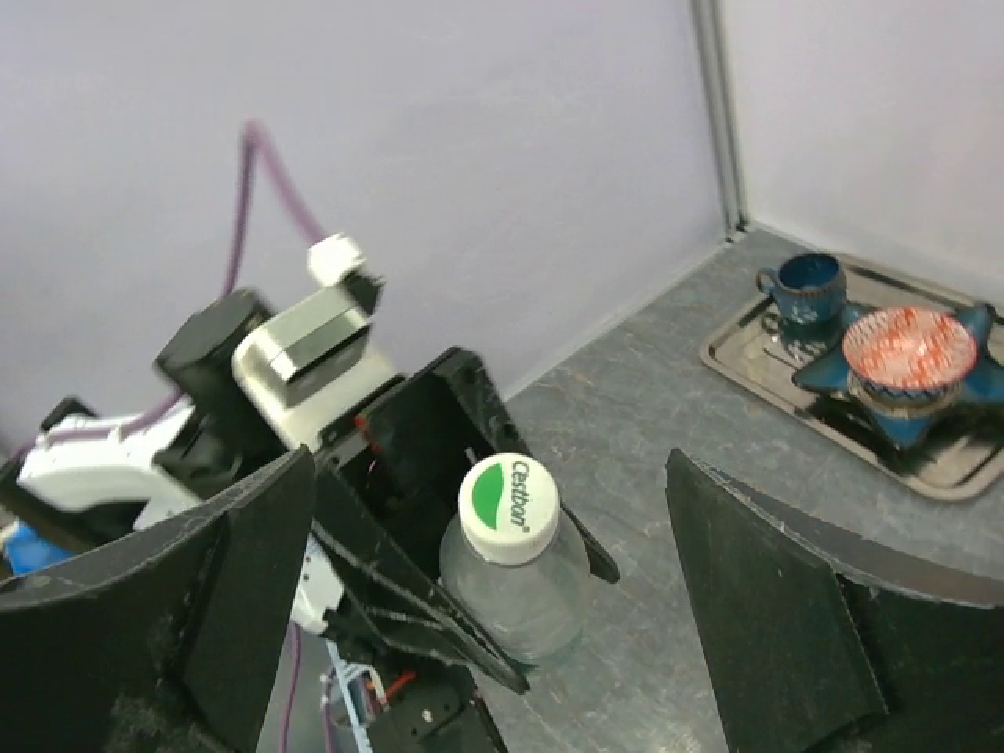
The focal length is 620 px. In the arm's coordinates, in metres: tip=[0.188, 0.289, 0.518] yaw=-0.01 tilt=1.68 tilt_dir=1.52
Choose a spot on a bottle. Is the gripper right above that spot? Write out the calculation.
Bottle: at (513, 563)
Spot straight below the gripper: below the image
Offset right in the image ≈ -0.018 m
Offset up in the image ≈ 0.010 m
Image right, in the arm's axes = (cos(yaw), sin(yaw)) = (cos(-0.01), sin(-0.01)) = (1.000, -0.010)
Image up, in the arm's axes = (-sin(yaw), cos(yaw)) = (0.010, 1.000)
Move = offset right * image right + offset up * image up = -0.018 * (1.000, -0.010) + 0.010 * (0.010, 1.000) = (-0.018, 0.010) m
Goal = tip + move = (0.188, 0.289) + (-0.018, 0.010) = (0.170, 0.299) m
Distance to move = sqrt((-0.018)^2 + 0.010^2) = 0.021 m
Lined up (within 0.02 m)? 0.021 >= 0.02, so no
